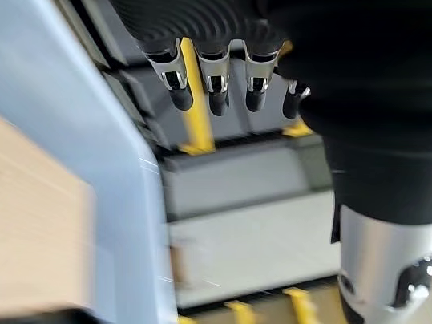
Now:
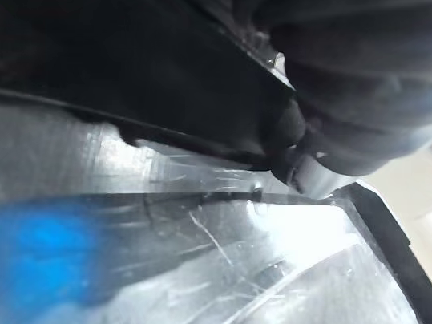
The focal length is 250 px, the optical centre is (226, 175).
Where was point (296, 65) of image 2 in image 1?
on the gripper
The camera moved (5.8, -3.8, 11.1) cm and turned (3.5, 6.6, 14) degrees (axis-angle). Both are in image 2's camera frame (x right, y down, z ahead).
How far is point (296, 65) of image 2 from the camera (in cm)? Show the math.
In image 1: it moves with the camera, so can't triangulate
Depth by eye ≈ 7.5 cm
